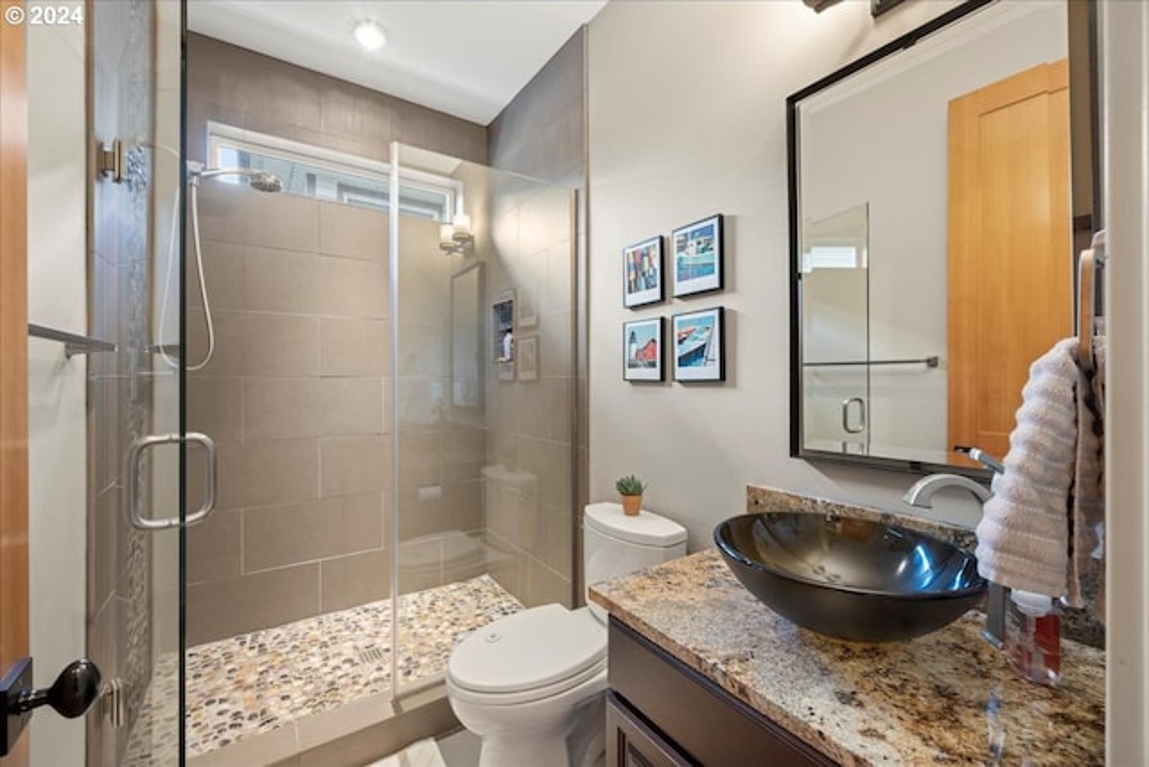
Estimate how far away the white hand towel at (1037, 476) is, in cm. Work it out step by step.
Edge pixels: (1076, 337), (1010, 588)
Physical size ≈ 35.6 cm
Size in the image = √((1076 − 1010)² + (588 − 337)²) = 260 px
Focal length ≈ 460 px
Distance from the camera = focal length × physical size / size in the image = 460 × 35.6 / 260 = 63.0 cm
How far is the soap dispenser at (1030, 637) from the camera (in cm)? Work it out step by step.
Edge pixels: (1034, 593), (1034, 682)
Physical size ≈ 13.6 cm
Size in the image = 682 − 593 = 89 px
Distance from the camera = focal length × physical size / size in the image = 460 × 13.6 / 89 = 70.3 cm
